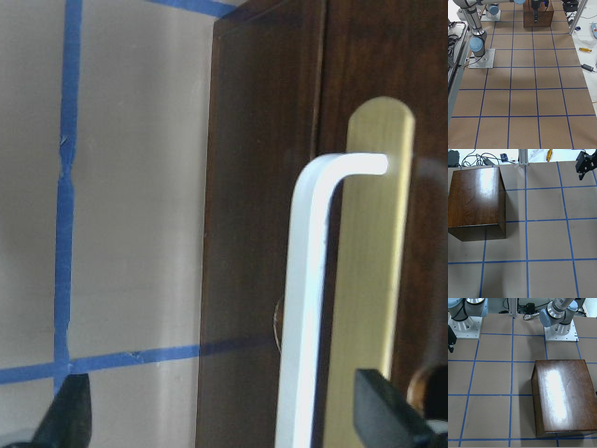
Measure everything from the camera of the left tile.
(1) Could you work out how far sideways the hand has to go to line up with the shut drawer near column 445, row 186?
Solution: Right: 7.6 cm.
